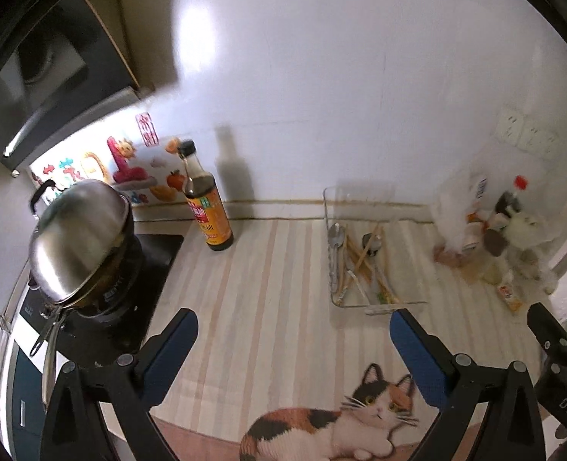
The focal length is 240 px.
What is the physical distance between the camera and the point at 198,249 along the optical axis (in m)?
0.50

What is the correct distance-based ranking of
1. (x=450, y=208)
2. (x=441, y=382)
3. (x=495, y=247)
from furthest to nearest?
(x=450, y=208) → (x=495, y=247) → (x=441, y=382)

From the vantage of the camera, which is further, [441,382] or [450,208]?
[450,208]

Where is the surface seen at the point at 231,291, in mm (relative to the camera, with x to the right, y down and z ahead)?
(-99, 113, 426)

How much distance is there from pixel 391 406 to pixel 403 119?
18.88 inches

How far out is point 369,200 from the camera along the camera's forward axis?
0.49 meters

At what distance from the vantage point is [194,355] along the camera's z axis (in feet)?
1.12

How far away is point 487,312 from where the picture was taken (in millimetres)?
323

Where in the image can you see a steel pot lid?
[77,242]

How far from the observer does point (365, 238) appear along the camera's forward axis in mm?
473

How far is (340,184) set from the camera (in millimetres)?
474

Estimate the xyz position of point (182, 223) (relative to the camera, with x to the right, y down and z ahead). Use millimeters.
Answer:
(-259, -21, 564)

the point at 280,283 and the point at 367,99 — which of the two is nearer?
the point at 367,99

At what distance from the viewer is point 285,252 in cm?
47.8

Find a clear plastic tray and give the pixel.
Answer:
(333, 299)

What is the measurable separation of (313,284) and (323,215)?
172 millimetres

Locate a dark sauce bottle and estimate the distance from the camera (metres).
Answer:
(205, 208), 0.407 metres

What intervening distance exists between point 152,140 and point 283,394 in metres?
0.54

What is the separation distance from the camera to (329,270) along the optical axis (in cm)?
44.2

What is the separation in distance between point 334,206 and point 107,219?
0.47m
